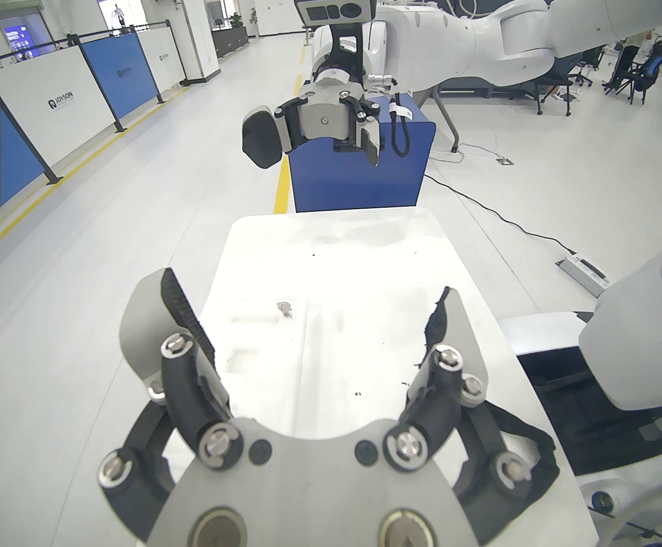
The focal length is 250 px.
Prompt: If I'm looking through this camera, how far away is the point at (x=396, y=33)? Reply in plain English.
Response: It's roughly 310 mm from the lens.

Prompt: How far would I have to move to get from the point at (x=281, y=115) to the point at (x=492, y=145) in a straight line? Reply in plain English.
Response: Close to 3112 mm.

Prompt: Estimate how far from the lens the point at (x=360, y=171) is. Reply in plain English.
Response: 730 mm.

Prompt: The point at (x=191, y=238) is how far from the point at (x=396, y=33)? Reply in plain English.
Response: Estimated: 1666 mm.

